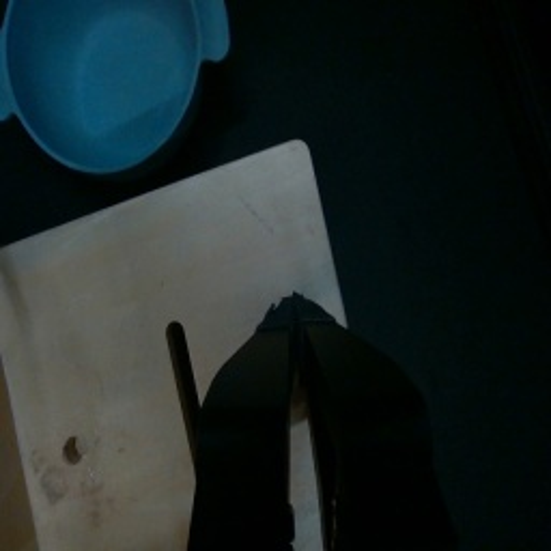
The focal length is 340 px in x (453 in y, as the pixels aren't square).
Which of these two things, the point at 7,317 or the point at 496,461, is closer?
the point at 7,317

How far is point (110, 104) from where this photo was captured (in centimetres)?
24.8

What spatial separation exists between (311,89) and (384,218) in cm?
9.4

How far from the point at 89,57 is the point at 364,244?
0.760 feet

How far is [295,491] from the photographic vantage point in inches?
5.73

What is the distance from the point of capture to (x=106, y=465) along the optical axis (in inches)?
5.78

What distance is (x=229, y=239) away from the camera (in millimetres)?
150

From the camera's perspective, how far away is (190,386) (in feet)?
0.495

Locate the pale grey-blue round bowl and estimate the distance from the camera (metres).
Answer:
(108,78), 0.249 metres

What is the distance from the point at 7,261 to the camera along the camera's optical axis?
0.148 meters

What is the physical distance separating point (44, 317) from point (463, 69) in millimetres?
309

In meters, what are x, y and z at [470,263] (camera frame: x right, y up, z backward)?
(0.151, 0.006, -0.262)

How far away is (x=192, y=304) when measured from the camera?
0.149 meters

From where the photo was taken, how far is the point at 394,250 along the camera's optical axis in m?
0.261

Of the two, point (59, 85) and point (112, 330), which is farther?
point (59, 85)

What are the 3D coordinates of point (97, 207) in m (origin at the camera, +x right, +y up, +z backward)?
(-0.136, 0.038, -0.255)

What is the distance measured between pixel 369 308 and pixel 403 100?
0.126m
